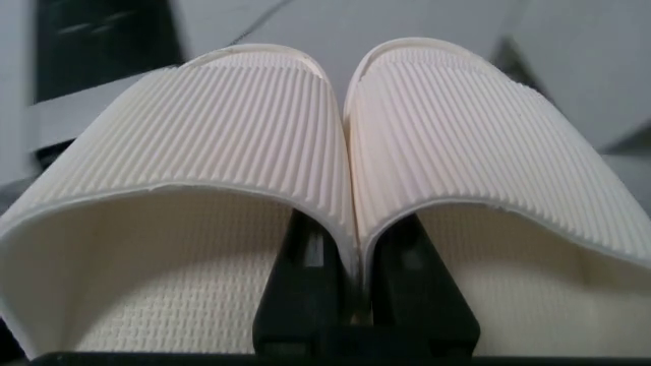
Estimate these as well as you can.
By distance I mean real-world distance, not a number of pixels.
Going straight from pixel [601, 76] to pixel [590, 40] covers 5.6 centimetres.
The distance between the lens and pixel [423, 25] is 78.9 centimetres.
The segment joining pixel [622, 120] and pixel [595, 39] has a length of 12.3 centimetres.
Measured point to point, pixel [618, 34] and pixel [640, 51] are 3.7 centimetres apart.
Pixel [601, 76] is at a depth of 48.0 centimetres.
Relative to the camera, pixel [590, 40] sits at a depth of 47.8 centimetres.
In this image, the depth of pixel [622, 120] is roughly 47.2 centimetres.
